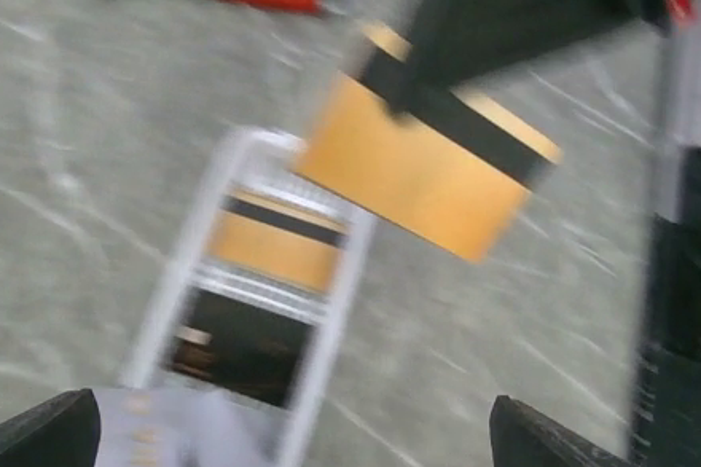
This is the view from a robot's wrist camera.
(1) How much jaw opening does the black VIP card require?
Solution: approx. 8.1 centimeters
